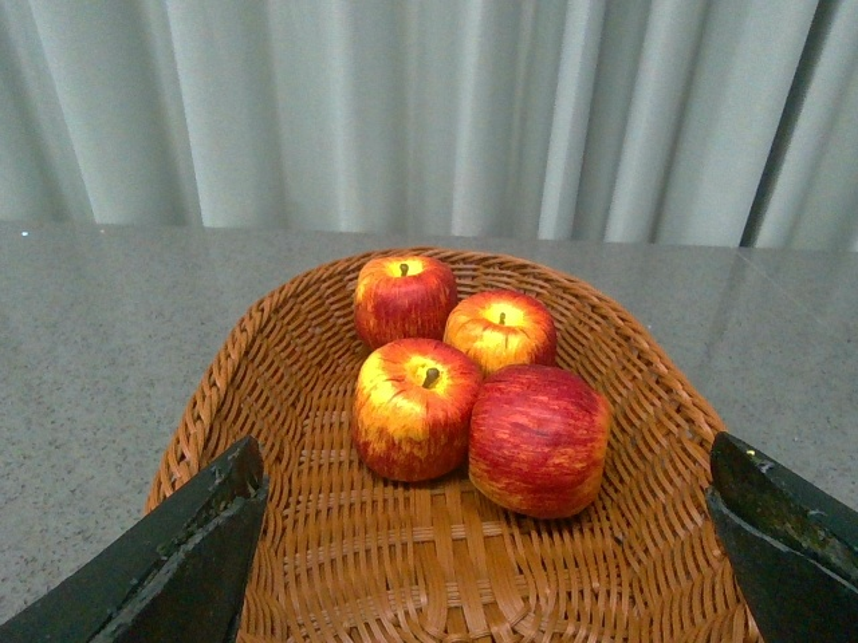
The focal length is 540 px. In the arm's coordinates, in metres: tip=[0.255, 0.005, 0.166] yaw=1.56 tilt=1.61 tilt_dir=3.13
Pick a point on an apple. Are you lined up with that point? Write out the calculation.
Apple: at (540, 425)
Where the gripper would land if lowered vertically: below the image
Gap right in the image ≈ 0.040 m
Gap up in the image ≈ 0.099 m
Image right, in the arm's axes = (cos(yaw), sin(yaw)) = (cos(1.56), sin(1.56)) = (0.011, 1.000)
Image up, in the arm's axes = (-sin(yaw), cos(yaw)) = (-1.000, 0.011)
Move = gap right × image right + gap up × image up = 0.040 × (0.011, 1.000) + 0.099 × (-1.000, 0.011) = (-0.099, 0.041) m
Target = tip + move = (0.255, 0.005) + (-0.099, 0.041) = (0.156, 0.046) m
Distance to move = √((-0.099)² + 0.041²) = 0.107 m
Lined up (within 0.02 m)? 0.107 ≥ 0.02, so no
